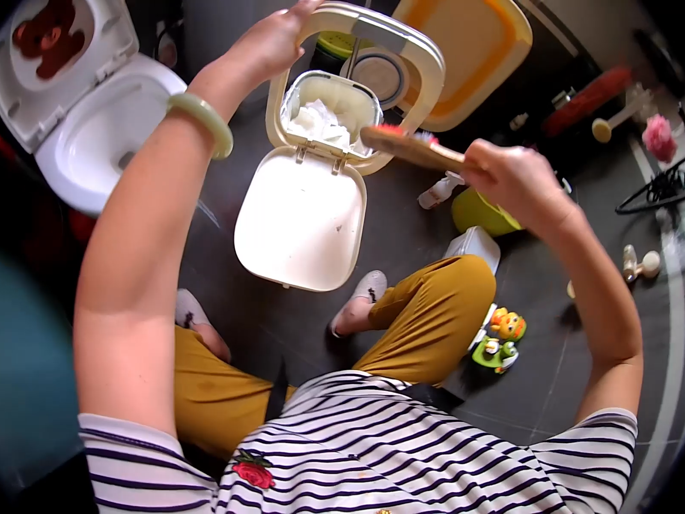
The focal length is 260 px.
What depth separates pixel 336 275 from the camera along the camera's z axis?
383 millimetres

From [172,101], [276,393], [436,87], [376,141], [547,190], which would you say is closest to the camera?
[172,101]

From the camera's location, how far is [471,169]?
264 mm

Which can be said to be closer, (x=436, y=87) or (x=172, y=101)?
(x=172, y=101)

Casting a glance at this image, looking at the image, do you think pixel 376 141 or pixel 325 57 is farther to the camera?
pixel 325 57

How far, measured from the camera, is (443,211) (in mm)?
1008

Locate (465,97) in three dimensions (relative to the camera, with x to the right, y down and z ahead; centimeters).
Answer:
(51.7, -65.6, 85.4)

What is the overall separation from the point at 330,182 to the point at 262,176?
0.12 m

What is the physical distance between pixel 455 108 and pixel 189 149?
1.10m

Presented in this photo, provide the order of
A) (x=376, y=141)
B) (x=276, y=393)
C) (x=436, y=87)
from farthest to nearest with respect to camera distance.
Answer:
(x=276, y=393), (x=376, y=141), (x=436, y=87)

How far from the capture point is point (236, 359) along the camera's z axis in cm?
65.2

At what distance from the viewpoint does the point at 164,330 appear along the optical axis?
0.504ft

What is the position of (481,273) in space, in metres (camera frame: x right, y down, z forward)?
(0.267, 0.031, 0.454)

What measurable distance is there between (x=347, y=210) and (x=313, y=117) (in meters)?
0.34

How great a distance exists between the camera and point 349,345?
0.78m

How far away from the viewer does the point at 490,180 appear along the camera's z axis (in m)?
0.24

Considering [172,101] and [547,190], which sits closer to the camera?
[172,101]

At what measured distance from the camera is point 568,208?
185mm

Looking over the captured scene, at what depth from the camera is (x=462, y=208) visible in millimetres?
1001

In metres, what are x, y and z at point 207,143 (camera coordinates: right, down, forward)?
(-0.099, -0.085, 0.164)

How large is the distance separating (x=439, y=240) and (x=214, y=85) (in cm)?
101.2

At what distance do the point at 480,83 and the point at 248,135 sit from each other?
0.92 m

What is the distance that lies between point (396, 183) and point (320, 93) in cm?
48.4
